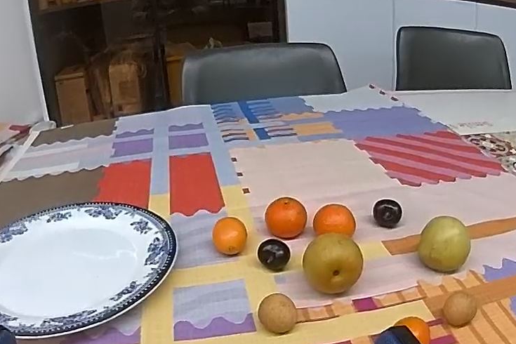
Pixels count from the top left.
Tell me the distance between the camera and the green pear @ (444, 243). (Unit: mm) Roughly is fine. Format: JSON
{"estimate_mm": 319}
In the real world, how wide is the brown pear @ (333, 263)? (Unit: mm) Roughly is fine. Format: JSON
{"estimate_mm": 48}
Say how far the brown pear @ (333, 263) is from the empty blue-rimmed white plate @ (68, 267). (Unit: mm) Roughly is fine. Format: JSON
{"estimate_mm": 238}
